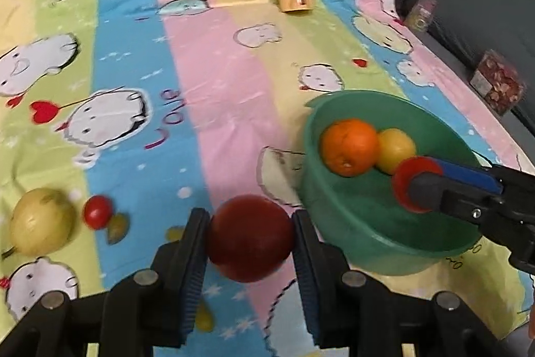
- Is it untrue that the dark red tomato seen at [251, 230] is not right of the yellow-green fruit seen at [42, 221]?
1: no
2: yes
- 2
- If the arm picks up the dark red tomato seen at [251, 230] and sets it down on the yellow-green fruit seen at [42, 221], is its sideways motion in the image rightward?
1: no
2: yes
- 1
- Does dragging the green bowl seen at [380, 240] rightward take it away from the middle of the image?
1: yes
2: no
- 1
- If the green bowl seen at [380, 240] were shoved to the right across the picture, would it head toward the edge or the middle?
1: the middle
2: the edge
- 2
